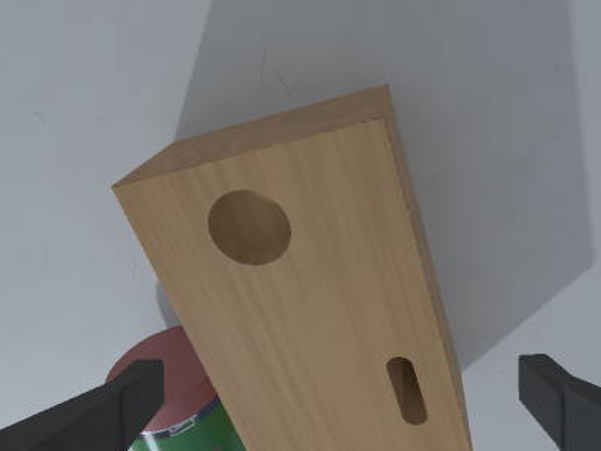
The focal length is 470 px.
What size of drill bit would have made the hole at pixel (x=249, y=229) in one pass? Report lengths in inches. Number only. 1.4
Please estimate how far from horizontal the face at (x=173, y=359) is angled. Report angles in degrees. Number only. 90
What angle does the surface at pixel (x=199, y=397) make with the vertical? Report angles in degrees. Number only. 34
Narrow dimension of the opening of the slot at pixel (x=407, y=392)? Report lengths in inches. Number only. 0.5
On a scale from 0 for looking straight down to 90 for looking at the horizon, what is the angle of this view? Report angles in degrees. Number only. 30
